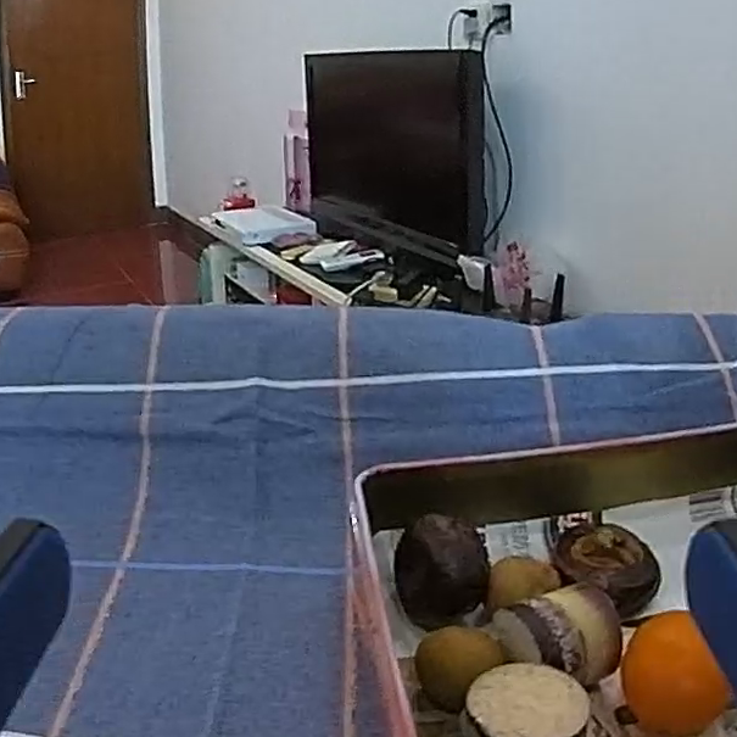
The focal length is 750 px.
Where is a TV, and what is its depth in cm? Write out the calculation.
Position in the image: (392, 119)
Opposite edges: (395, 50), (397, 249)
Apparent size = √((397 − 395)² + (249 − 50)²) = 199 px
Real size ≈ 48.0 cm
Depth = focal length × real size ÷ apparent size = 750 × 48.0 ÷ 199 = 180.9 cm
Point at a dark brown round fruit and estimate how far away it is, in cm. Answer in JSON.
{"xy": [440, 554], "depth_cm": 23.1}
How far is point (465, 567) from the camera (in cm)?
23.0
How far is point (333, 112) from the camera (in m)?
2.005
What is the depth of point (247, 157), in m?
3.021
